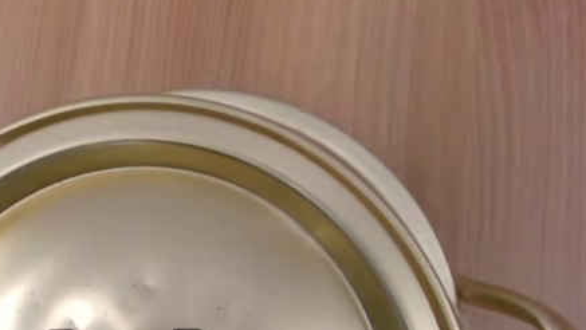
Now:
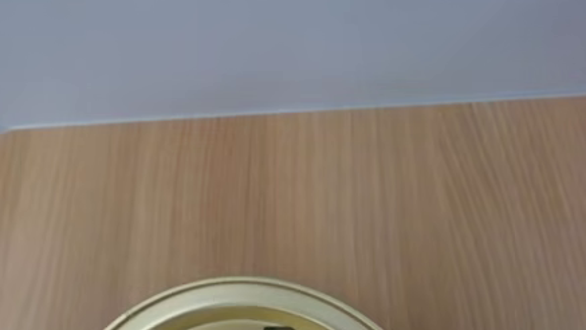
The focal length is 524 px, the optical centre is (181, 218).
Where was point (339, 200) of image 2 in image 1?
[346, 9]
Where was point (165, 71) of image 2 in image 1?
out of view
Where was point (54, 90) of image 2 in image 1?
out of view
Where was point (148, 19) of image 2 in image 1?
out of view
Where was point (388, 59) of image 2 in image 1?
out of view
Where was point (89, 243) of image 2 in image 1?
[27, 40]
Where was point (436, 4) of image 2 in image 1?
out of view
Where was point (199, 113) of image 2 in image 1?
out of view
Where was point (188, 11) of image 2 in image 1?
out of view
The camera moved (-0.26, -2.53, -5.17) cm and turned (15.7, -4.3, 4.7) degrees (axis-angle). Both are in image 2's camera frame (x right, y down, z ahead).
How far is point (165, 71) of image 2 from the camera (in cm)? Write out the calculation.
Match in image 1: out of view, so can't triangulate
Estimated depth ≈ 30.4 cm
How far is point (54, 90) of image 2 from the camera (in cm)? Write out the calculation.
Match in image 1: out of view, so can't triangulate
Estimated depth ≈ 33.0 cm
